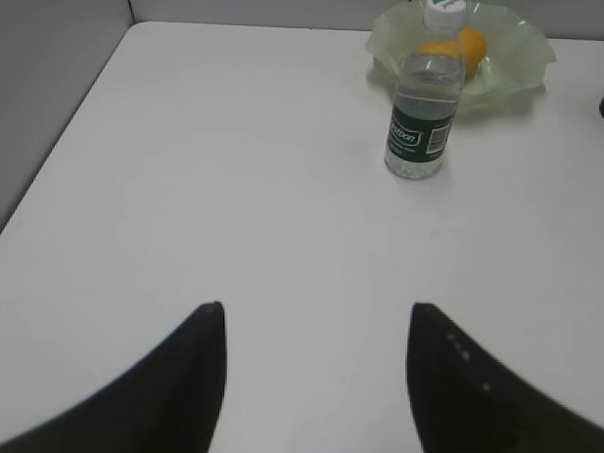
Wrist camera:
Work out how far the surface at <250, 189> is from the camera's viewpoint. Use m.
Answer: about 0.479 m
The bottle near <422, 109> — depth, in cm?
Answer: about 42.6 cm
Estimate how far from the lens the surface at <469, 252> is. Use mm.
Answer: about 431 mm
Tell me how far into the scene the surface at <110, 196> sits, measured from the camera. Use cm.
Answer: about 47.3 cm
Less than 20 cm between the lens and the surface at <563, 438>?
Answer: yes
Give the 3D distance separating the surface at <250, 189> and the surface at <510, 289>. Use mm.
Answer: about 254 mm
